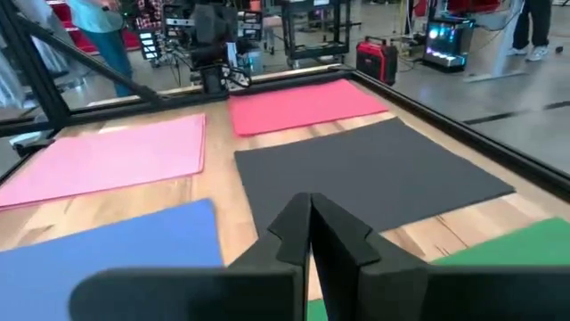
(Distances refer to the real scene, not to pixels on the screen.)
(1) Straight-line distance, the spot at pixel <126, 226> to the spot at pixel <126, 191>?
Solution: I get 8.3 cm.
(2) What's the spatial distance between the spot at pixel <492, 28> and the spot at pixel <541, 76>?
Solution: roughly 69.2 cm
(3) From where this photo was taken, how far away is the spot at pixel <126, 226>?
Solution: Maybe 34.6 cm.
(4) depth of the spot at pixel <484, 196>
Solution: Estimated at 33.3 cm.
